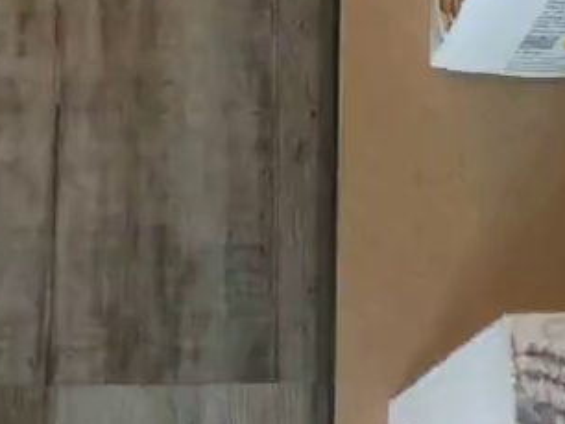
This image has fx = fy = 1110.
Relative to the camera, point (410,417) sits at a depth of 295 mm.
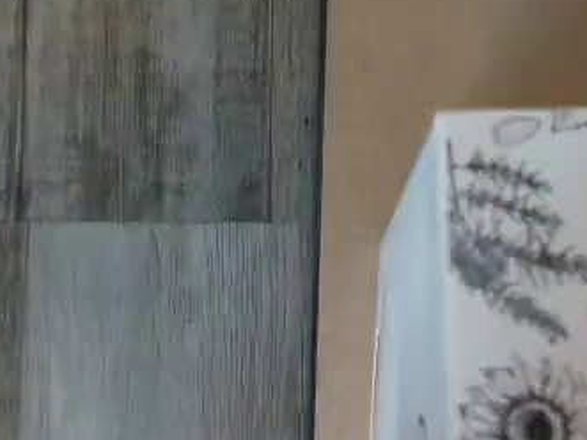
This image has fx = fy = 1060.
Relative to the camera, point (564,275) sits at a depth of 114 mm.
